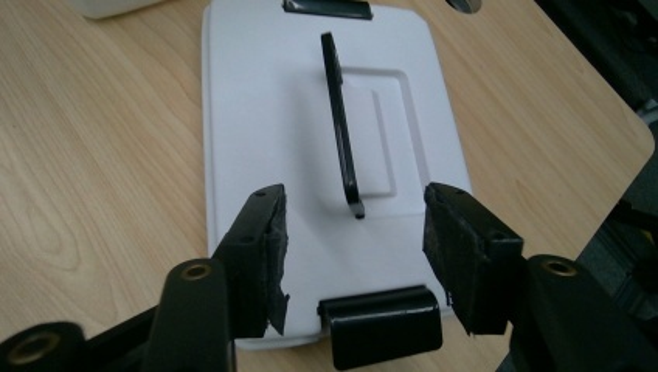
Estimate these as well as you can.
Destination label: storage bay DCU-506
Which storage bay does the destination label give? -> DCU-506
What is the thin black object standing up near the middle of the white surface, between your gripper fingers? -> A black handle
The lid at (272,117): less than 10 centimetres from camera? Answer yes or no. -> no
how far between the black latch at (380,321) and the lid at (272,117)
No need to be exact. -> 14 centimetres
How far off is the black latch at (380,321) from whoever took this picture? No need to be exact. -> 18 centimetres
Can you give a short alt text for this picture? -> Gripper over a white lid on a table
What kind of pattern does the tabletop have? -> Light wood grain
